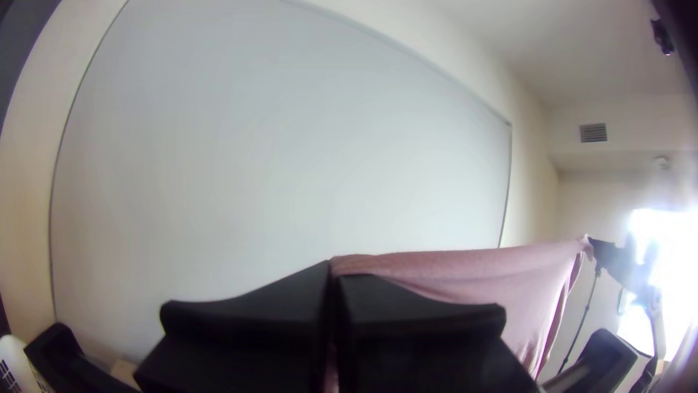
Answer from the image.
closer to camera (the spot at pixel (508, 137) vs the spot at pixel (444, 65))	The spot at pixel (444, 65)
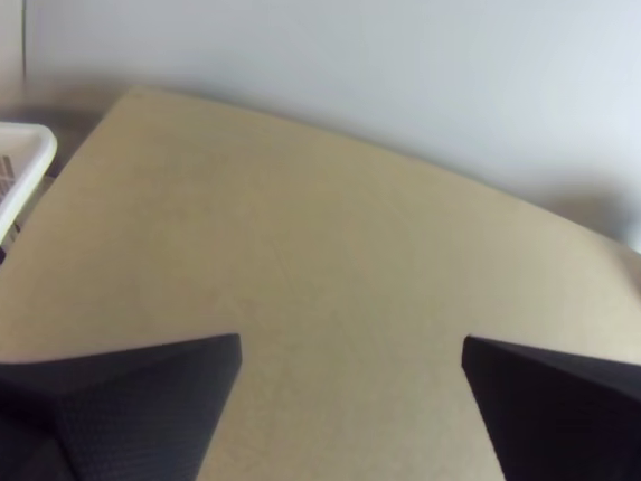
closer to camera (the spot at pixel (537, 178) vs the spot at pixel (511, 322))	The spot at pixel (511, 322)
